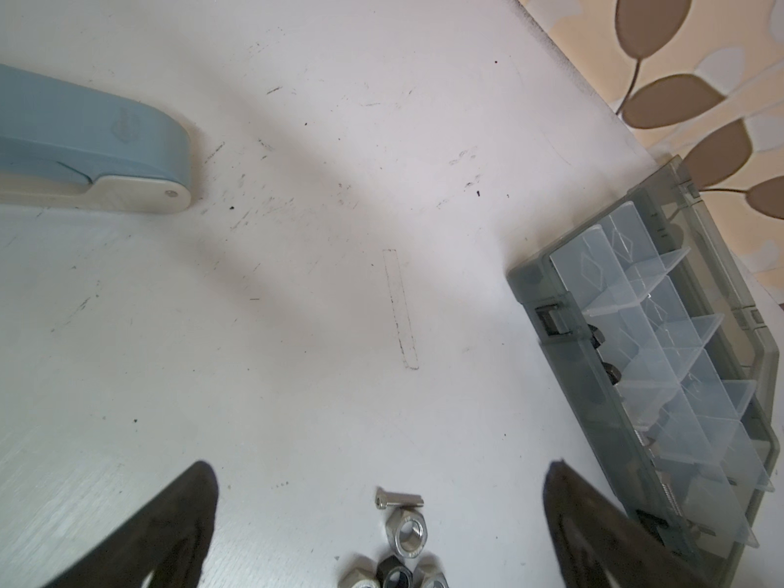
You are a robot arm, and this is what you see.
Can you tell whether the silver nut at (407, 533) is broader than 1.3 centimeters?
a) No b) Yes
b
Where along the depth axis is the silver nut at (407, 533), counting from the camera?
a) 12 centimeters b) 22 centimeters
b
